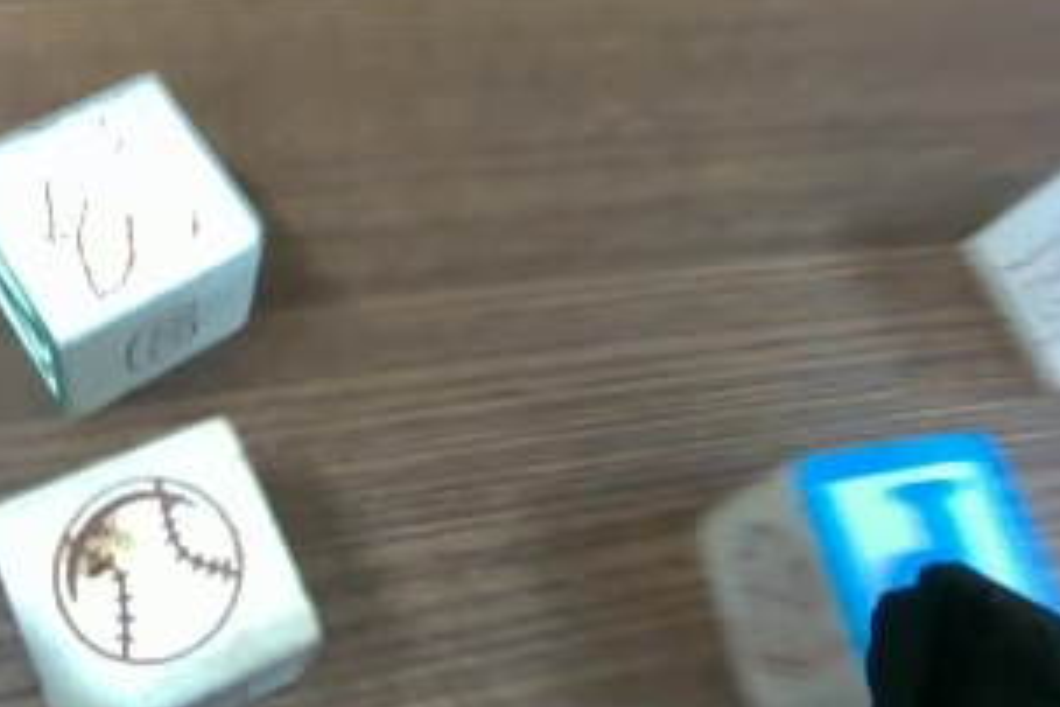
Operator: If this photo were printed on thin paper and viewed from the front, which side would the baseball drawing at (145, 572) be on, left or right?
Options: right | left
Robot: left
Operator: Suppose the baseball drawing gets flicked horizontally so it leaves the picture as soon as possible. Does it go right or left?
Options: right | left
Robot: left
